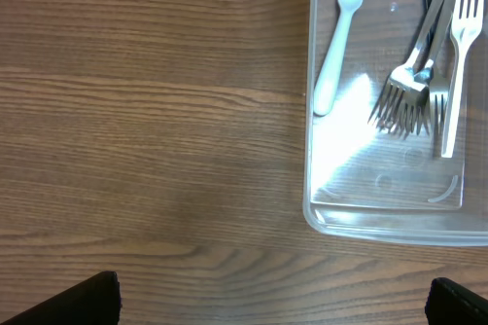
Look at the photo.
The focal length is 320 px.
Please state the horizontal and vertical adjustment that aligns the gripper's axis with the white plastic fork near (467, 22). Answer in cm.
Right: 19.1 cm and up: 7.2 cm

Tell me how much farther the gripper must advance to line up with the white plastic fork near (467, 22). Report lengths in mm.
Approximately 277 mm

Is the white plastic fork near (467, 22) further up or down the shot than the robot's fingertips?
Up

